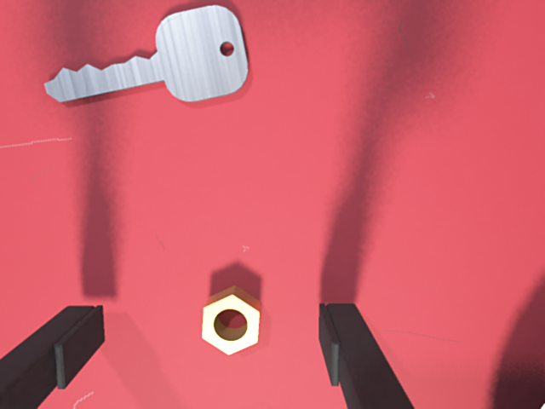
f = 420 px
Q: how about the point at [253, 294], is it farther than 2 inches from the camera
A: yes
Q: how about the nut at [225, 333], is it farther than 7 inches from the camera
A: no
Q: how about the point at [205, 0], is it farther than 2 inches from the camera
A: yes
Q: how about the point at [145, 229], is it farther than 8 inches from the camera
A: no
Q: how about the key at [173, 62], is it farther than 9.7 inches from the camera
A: no
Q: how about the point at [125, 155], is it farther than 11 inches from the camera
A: no
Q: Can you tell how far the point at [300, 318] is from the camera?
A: ~5.1 inches
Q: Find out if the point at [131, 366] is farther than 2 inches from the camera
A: yes
